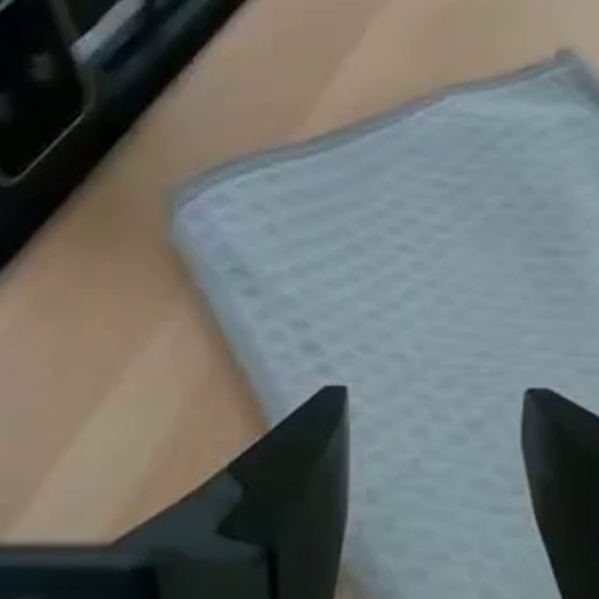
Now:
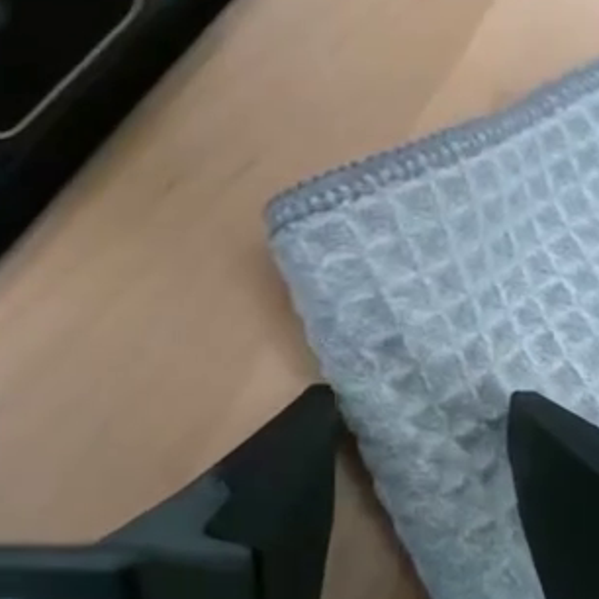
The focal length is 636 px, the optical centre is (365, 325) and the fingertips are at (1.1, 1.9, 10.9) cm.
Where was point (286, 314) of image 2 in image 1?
[184, 285]
